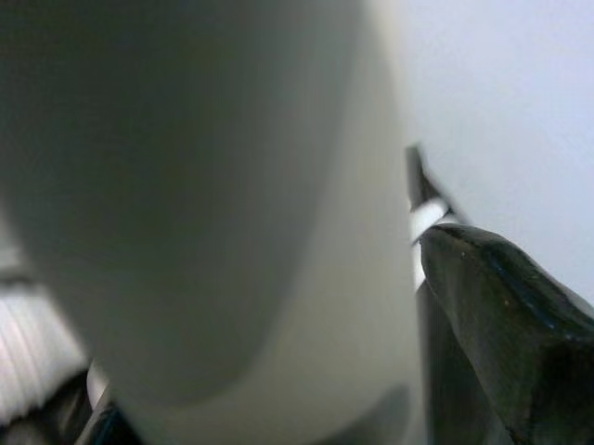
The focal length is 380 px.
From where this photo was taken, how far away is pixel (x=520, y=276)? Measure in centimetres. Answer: Approx. 6.6 centimetres.
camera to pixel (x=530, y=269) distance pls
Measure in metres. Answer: Approx. 0.068 metres.
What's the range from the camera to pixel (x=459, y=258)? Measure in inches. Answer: Approx. 3.1 inches.
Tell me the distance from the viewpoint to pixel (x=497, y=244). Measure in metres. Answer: Approx. 0.075 metres.
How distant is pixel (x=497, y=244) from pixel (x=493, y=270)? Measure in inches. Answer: Approx. 0.4 inches.
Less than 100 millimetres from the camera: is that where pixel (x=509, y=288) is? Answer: Yep.
